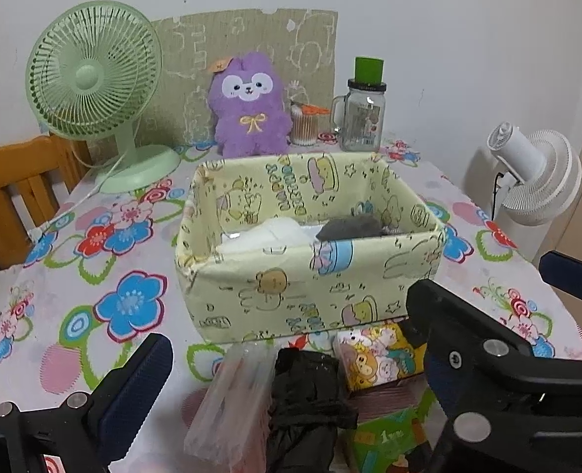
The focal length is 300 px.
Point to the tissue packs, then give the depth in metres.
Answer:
(384, 361), 0.201 metres

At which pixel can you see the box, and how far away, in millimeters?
[308,285], 199 millimeters

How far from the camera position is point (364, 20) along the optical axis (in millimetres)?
508

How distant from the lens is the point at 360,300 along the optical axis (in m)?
0.23

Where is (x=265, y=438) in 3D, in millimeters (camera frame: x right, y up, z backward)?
(-18, -134, -169)

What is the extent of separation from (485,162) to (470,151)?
0.09 m

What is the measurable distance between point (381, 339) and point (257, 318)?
97 millimetres

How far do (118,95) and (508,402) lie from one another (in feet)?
1.56

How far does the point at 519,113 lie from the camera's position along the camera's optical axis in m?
0.68

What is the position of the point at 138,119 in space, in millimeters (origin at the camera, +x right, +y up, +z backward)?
(-327, 252, -557)

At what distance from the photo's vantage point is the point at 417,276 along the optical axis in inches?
8.81

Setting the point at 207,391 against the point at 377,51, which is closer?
the point at 207,391

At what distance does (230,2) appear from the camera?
45.0 centimetres

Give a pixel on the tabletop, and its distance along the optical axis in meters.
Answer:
(61,315), 0.254 meters

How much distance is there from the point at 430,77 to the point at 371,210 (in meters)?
0.51

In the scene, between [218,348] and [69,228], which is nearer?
[218,348]

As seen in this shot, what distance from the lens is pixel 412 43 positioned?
54.5 cm

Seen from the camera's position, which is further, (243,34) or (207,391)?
(243,34)

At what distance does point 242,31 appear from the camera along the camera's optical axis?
19.39 inches

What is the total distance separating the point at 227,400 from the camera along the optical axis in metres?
0.19

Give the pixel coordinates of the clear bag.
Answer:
(229, 408)
